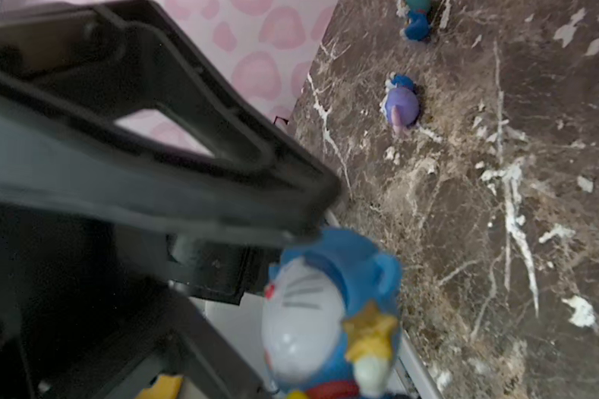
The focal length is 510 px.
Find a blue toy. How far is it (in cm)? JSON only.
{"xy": [331, 312], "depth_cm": 9.1}
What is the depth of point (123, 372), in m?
0.141
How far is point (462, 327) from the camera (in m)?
0.292
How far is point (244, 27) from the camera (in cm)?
70.8
